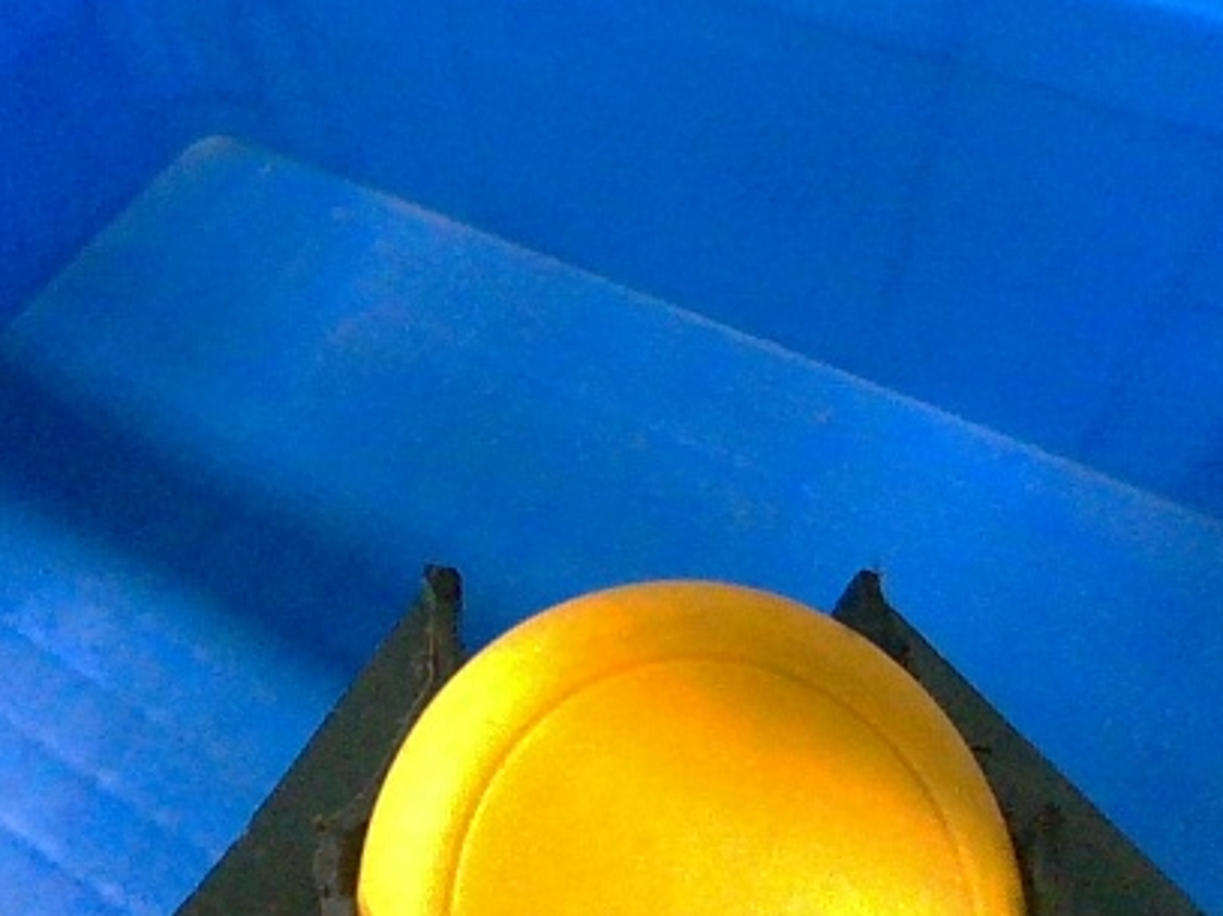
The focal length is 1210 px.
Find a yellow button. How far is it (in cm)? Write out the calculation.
Location: (698, 839)
Edge pixels: (371, 815), (1002, 815)
Apparent size = 1002 - 371 = 631 px
Real size ≈ 3.7 cm
Depth = focal length · real size / apparent size = 1210 · 3.7 / 631 = 7.1 cm
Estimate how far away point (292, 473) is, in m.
0.373
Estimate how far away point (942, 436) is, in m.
0.351
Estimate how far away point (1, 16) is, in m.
0.361
